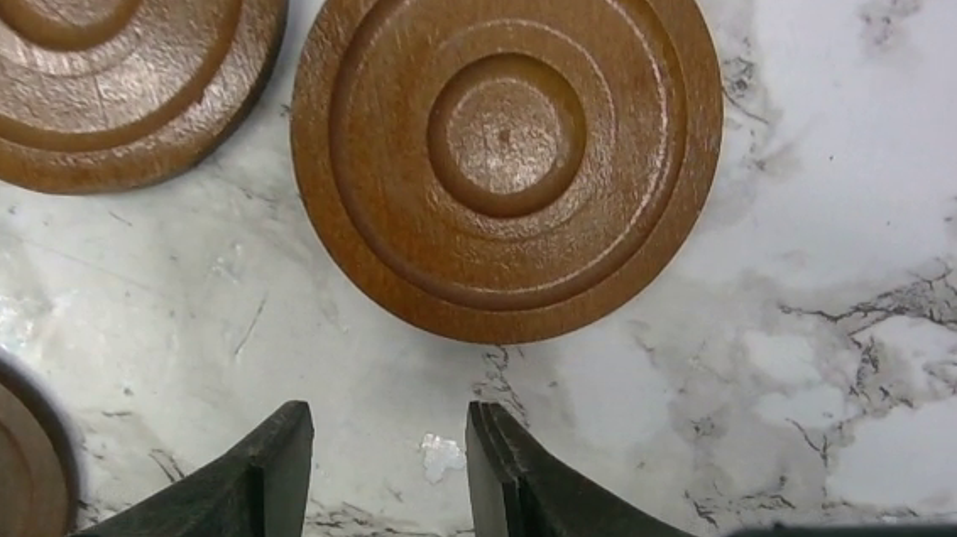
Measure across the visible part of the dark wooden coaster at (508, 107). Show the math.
Actual span ~ 10.8 cm
Edge pixels: (293, 132), (721, 132)
Span in pixels = 721 - 293 = 428 px
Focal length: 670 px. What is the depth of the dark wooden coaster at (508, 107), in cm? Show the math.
Depth = focal length * actual span / span in pixels = 670 * 10.8 / 428 = 16.9 cm
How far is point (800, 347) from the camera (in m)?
0.196
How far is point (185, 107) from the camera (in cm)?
16.5
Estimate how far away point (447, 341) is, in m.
0.192
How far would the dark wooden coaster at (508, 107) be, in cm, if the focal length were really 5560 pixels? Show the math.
Depth = focal length * actual span / span in pixels = 5560 * 10.8 / 428 = 140.3 cm
